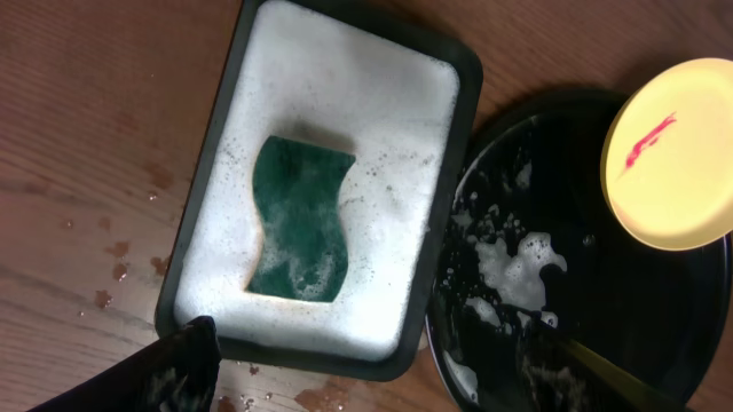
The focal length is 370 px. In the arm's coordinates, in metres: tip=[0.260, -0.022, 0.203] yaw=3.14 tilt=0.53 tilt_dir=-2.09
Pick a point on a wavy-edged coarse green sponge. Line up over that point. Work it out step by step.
Wavy-edged coarse green sponge: pixel (301, 169)
Spot straight below the gripper: (296, 252)
Error right in the image ≈ 0.004 m
Error up in the image ≈ 0.060 m
Image right, in the arm's axes = (cos(yaw), sin(yaw)) = (cos(3.14), sin(3.14)) = (-1.000, 0.002)
Image up, in the arm's axes = (-sin(yaw), cos(yaw)) = (-0.002, -1.000)
Move = error right · image right + error up · image up = 0.004 · (-1.000, 0.002) + 0.060 · (-0.002, -1.000) = (-0.004, -0.060) m
Target = tip + move = (0.260, -0.022) + (-0.004, -0.060) = (0.256, -0.082) m
Distance to move = √((-0.004)² + (-0.060)²) = 0.060 m
Lined up before the move (within 0.02 m)? 0.060 ≥ 0.02, so no
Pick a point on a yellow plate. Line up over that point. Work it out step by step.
Yellow plate: pixel (668, 150)
Spot straight below the gripper: (296, 252)
Error right in the image ≈ 0.368 m
Error up in the image ≈ 0.092 m
Image right, in the arm's axes = (cos(yaw), sin(yaw)) = (cos(3.14), sin(3.14)) = (-1.000, 0.002)
Image up, in the arm's axes = (-sin(yaw), cos(yaw)) = (-0.002, -1.000)
Move = error right · image right + error up · image up = 0.368 · (-1.000, 0.002) + 0.092 · (-0.002, -1.000) = (-0.368, -0.091) m
Target = tip + move = (0.260, -0.022) + (-0.368, -0.091) = (-0.108, -0.113) m
Distance to move = √((-0.368)² + (-0.091)²) = 0.379 m
Lined up before the move (within 0.02 m)? 0.379 ≥ 0.02, so no
